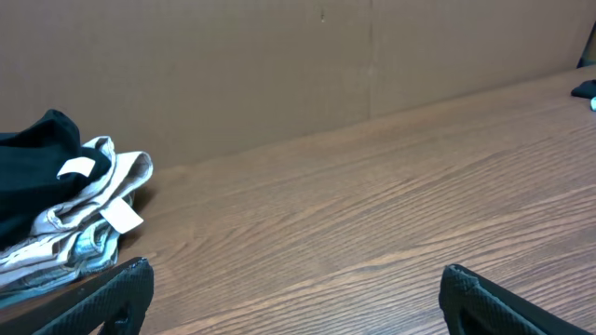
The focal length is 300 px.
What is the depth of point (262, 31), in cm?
52.8
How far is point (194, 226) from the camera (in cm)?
42.2
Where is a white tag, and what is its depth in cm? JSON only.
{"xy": [118, 214], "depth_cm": 39.5}
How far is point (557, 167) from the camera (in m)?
0.43
